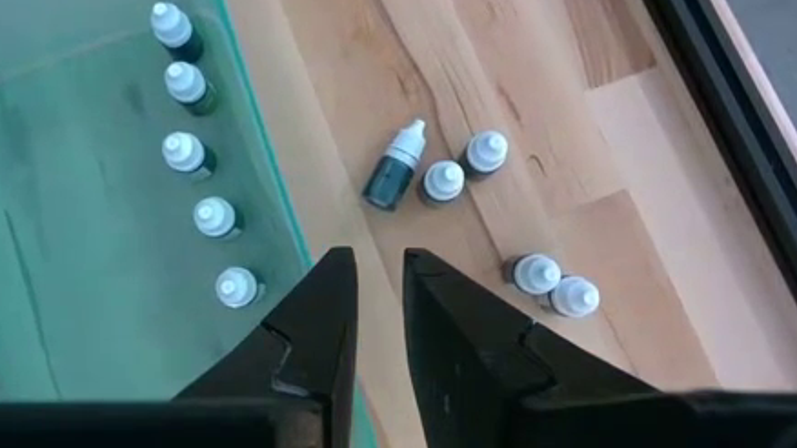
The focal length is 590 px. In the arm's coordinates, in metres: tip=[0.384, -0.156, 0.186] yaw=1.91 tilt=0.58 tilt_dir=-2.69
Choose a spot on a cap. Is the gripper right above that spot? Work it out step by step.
Cap: pixel (237, 285)
Going straight down, the gripper lands at: (381, 297)
Error right in the picture ≈ -0.063 m
Error up in the picture ≈ 0.004 m
Picture right, in the arm's axes = (cos(yaw), sin(yaw)) = (cos(1.91), sin(1.91)) = (-0.333, 0.943)
Picture up, in the arm's axes = (-sin(yaw), cos(yaw)) = (-0.943, -0.333)
Move = error right · picture right + error up · picture up = -0.063 · (-0.333, 0.943) + 0.004 · (-0.943, -0.333) = (0.017, -0.061) m
Goal = tip + move = (0.384, -0.156) + (0.017, -0.061) = (0.401, -0.217) m
Length of the move = √(0.017² + (-0.061)²) = 0.063 m
Lined up (within 0.02 m)? 0.063 ≥ 0.02, so no
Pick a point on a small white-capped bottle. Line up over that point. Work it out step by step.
Small white-capped bottle: pixel (188, 155)
Going straight down, the gripper lands at: (381, 297)
Error right in the picture ≈ -0.088 m
Error up in the picture ≈ 0.063 m
Picture right, in the arm's axes = (cos(yaw), sin(yaw)) = (cos(1.91), sin(1.91)) = (-0.333, 0.943)
Picture up, in the arm's axes = (-sin(yaw), cos(yaw)) = (-0.943, -0.333)
Move = error right · picture right + error up · picture up = -0.088 · (-0.333, 0.943) + 0.063 · (-0.943, -0.333) = (-0.030, -0.104) m
Goal = tip + move = (0.384, -0.156) + (-0.030, -0.104) = (0.354, -0.260) m
Length of the move = √((-0.030)² + (-0.104)²) = 0.108 m
Lined up before the move (within 0.02 m)? 0.108 ≥ 0.02, so no
